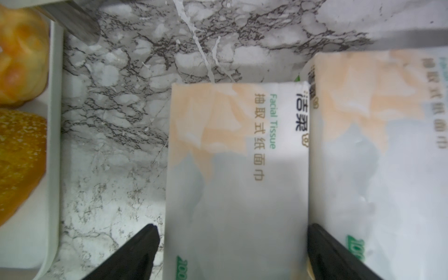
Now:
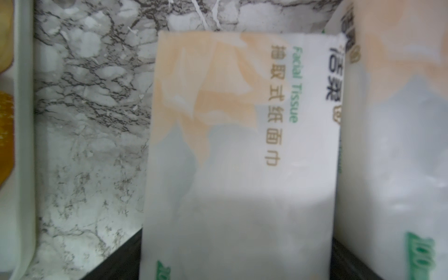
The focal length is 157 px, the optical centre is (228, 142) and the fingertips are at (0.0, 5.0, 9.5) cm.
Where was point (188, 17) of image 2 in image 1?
[192, 56]
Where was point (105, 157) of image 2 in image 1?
[120, 170]
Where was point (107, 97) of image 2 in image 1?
[123, 119]
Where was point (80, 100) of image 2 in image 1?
[100, 121]
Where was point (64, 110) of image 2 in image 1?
[86, 129]
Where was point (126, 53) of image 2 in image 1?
[140, 84]
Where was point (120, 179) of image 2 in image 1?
[132, 189]
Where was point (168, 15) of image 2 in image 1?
[176, 53]
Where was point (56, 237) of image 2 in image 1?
[75, 238]
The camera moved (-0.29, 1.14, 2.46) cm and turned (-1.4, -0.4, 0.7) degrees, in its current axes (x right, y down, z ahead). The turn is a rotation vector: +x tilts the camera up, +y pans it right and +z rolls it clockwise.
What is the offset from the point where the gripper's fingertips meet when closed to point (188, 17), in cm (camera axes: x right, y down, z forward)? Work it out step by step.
Same point in image 1: (192, 56)
Lens distortion: small
Without the rotation = (192, 56) rotated by (1.4, 0.4, -0.7) degrees = (192, 52)
Disparity in y = 52 - 17 = 35 px
Pixels from centre = 52 - 142 = -90 px
Depth = (focal length · move down - pixels from centre · move ahead) / disparity = (157 · 1.14 - (-90) · 2.46) / 35 = (178.98 - (-221.4)) / 35 = 400.38 / 35 = 11.4 cm
Right of the camera ≈ -2.9 cm
Down from the camera ≈ -8.5 cm
From the fingertips = (right, down, depth) - fingertips = (-2.9, -8.5, 11.4) - (0.0, 5.0, 9.5) = (-2.9, -13.5, 1.9) cm
Between the fingers? no
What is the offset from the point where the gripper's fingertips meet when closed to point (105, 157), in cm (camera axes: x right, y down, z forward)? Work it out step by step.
Same point in image 1: (120, 170)
Lens distortion: small
Without the rotation = (120, 170) rotated by (1.4, 0.4, -0.7) degrees = (122, 167)
Disparity in x = 122 - 105 = 17 px
Pixels from centre = 122 - 228 = -106 px
Depth = (focal length · move right - pixels from centre · move ahead) / disparity = (157 · (-0.29) - (-106) · 2.46) / 17 = (-45.53 - (-260.76)) / 17 = 215.23 / 17 = 12.7 cm
Right of the camera = (x - centre x) · depth / focal length = (105 - 228) · 12.7 / 157 = -9.9 cm
Down from the camera = (y - centre y) · depth / focal length = (157 - 142) · 12.7 / 157 = 1.2 cm
From the fingertips = (right, down, depth) - fingertips = (-9.9, 1.2, 12.7) - (0.0, 5.0, 9.5) = (-9.9, -3.8, 3.2) cm
Between the fingers? no
